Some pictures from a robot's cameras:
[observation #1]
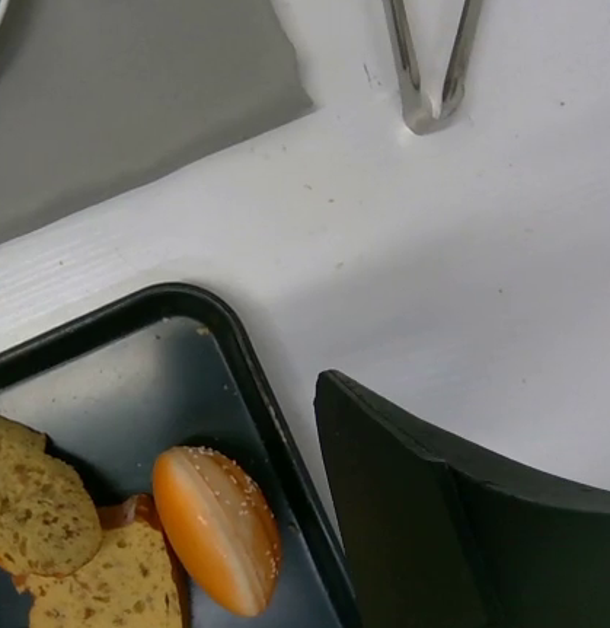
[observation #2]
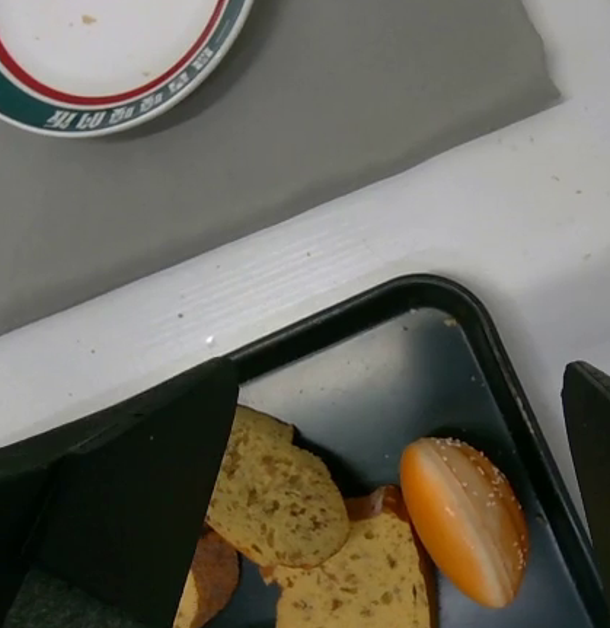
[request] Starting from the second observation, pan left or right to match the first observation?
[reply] Right
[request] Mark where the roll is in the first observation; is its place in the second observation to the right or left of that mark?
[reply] Right
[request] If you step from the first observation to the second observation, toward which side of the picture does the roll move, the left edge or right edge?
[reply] Right edge
